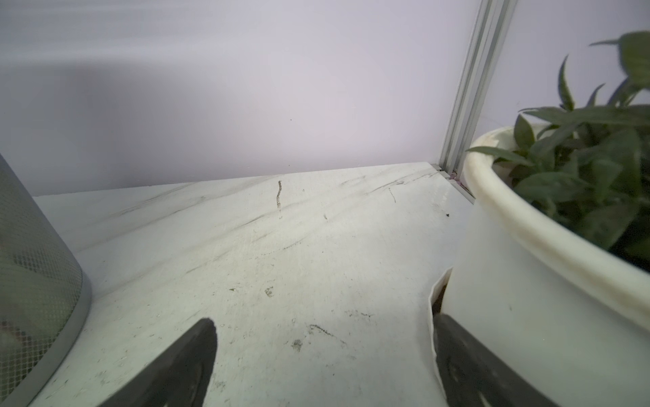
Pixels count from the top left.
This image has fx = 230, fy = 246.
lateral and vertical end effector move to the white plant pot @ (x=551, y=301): right: 87 millimeters, then up: 17 millimeters
